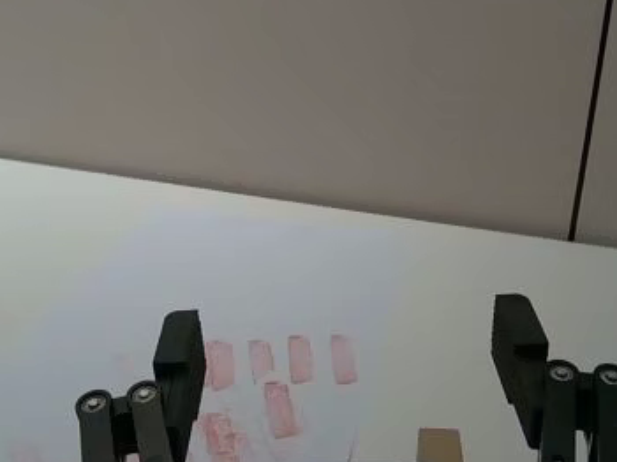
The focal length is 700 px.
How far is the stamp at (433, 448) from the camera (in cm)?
30.0
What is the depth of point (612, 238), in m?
0.525
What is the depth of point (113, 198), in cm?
57.1
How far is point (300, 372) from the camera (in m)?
0.398
